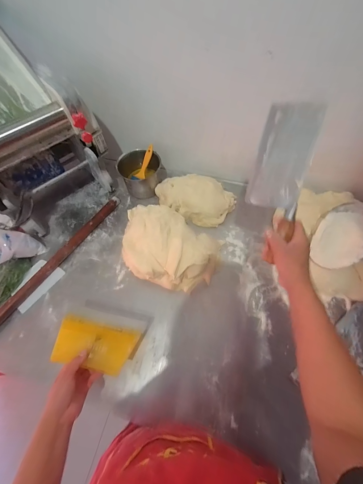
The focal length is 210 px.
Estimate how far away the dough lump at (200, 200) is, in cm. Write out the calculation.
Endpoints: (160, 182), (223, 222)
Physical size ~ 26.3 cm
Size in pixels = sqrt((223 - 160)**2 + (222 - 182)**2) = 75 px
Depth = focal length * physical size / size in pixels = 210 * 26.3 / 75 = 73.6 cm
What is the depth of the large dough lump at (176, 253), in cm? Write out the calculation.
Endpoints: (121, 247), (220, 247)
Physical size ~ 29.2 cm
Size in pixels = 220 - 121 = 99 px
Depth = focal length * physical size / size in pixels = 210 * 29.2 / 99 = 61.9 cm
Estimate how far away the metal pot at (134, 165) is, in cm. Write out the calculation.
Endpoints: (131, 151), (153, 196)
Physical size ~ 18.7 cm
Size in pixels = sqrt((153 - 131)**2 + (196 - 151)**2) = 50 px
Depth = focal length * physical size / size in pixels = 210 * 18.7 / 50 = 78.5 cm
